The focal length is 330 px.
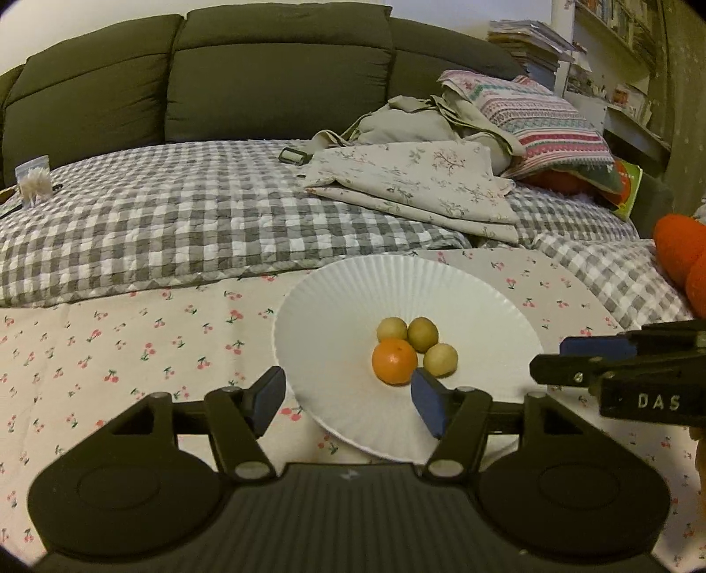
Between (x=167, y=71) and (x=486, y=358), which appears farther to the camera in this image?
(x=167, y=71)

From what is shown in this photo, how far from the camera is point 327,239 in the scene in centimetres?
35.8

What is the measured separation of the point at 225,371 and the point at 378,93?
2.579 feet

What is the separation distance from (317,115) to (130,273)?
613 mm

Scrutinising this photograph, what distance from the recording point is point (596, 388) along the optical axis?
4.72 inches

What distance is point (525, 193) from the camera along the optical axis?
0.53 metres

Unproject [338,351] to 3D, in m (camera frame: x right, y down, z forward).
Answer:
(-0.008, 0.043, 0.252)

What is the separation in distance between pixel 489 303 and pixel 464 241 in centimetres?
14.6

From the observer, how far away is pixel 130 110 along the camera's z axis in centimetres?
59.5

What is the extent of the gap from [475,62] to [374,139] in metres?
0.58

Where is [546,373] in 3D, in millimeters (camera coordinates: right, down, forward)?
(116, 46, 164)

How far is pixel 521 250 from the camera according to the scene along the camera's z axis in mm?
402

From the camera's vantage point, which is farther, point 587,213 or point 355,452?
point 587,213

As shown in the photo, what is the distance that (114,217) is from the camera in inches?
12.12

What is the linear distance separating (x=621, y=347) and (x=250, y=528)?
9.05 inches

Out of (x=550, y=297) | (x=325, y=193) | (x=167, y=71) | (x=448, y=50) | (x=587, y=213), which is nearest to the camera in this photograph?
(x=550, y=297)

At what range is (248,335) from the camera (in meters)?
0.27

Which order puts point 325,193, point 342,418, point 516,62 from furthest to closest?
point 516,62, point 325,193, point 342,418

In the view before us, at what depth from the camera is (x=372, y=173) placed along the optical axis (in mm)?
460

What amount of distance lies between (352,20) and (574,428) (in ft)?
3.23

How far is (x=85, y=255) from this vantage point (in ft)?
0.91

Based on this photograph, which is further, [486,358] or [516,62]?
[516,62]

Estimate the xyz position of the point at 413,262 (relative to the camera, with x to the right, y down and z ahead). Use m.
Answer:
(0.064, -0.033, 0.317)
